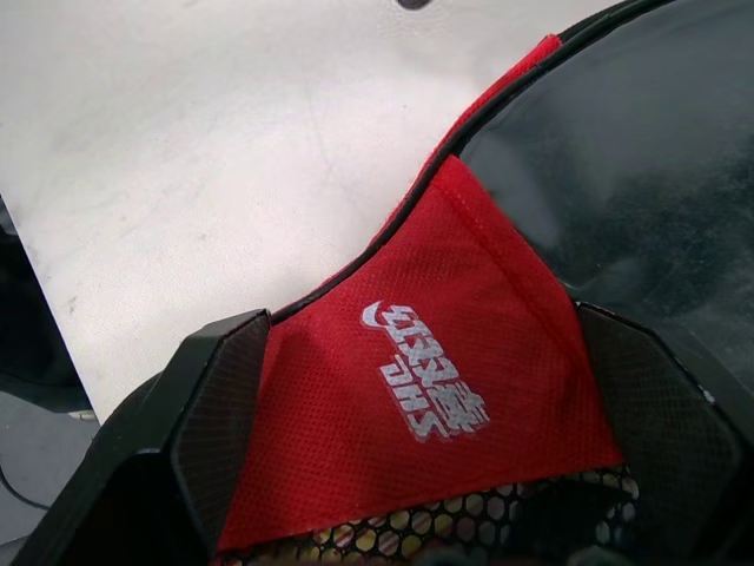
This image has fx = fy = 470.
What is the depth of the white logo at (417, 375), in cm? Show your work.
Physical size ≈ 3.3 cm
Edges: (366, 307), (461, 433)
Size in the image = √((461 − 366)² + (433 − 307)²) = 158 px
Distance from the camera = focal length × physical size / size in the image = 470 × 3.3 / 158 = 9.8 cm
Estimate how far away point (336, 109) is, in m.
0.169
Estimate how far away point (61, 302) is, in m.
0.150
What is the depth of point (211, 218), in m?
0.155
